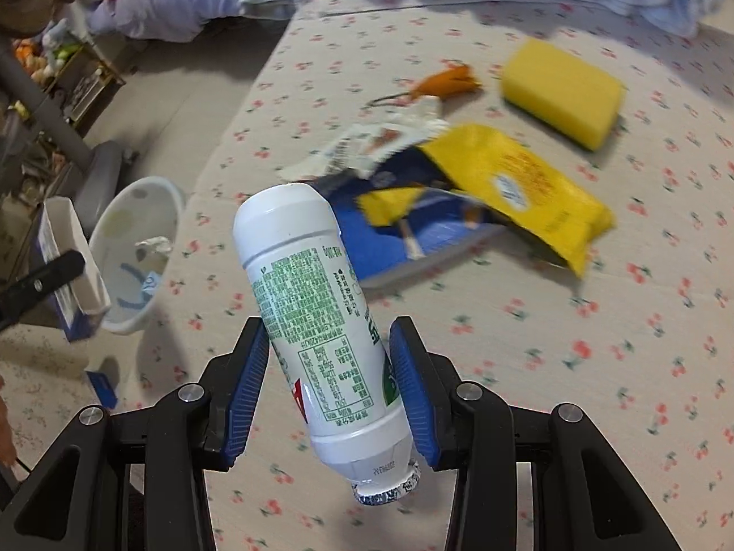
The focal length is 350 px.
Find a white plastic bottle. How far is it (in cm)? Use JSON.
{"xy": [323, 321], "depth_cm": 10.1}
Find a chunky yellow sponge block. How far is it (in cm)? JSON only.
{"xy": [563, 100], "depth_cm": 18.0}
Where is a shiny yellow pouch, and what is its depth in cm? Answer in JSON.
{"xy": [521, 179], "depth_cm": 17.9}
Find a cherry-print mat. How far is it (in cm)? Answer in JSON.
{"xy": [611, 350], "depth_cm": 14.5}
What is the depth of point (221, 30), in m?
1.109
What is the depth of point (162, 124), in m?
1.017
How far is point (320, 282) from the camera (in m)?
0.105
